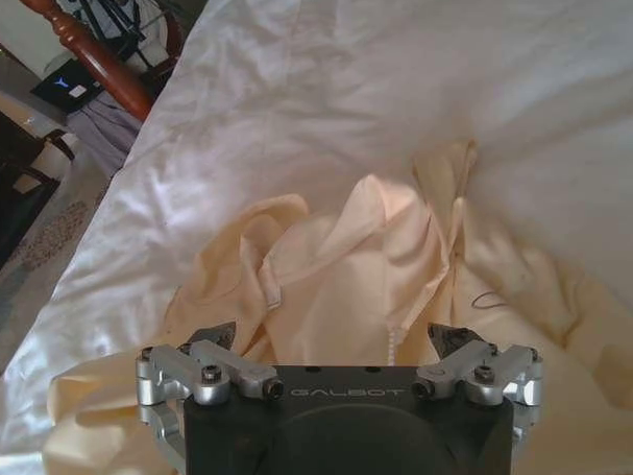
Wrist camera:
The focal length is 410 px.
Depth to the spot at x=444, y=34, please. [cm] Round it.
Seen from the camera, the spot at x=444, y=34 lies at a depth of 50 cm.
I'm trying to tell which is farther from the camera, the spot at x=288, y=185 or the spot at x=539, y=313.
For the spot at x=288, y=185 versus the spot at x=539, y=313, the deeper object is the spot at x=288, y=185.
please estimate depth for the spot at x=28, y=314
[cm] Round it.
From the look of it, the spot at x=28, y=314 is 211 cm from the camera.
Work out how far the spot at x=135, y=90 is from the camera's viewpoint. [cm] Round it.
The camera sees the spot at x=135, y=90 at a depth of 121 cm.
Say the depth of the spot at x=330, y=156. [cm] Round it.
The spot at x=330, y=156 has a depth from the camera of 48 cm.
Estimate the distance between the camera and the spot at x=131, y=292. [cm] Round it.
The distance between the camera and the spot at x=131, y=292 comes out to 51 cm.
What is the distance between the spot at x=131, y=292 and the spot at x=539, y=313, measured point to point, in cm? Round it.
A string stretched from the spot at x=131, y=292 to the spot at x=539, y=313 would measure 45 cm.
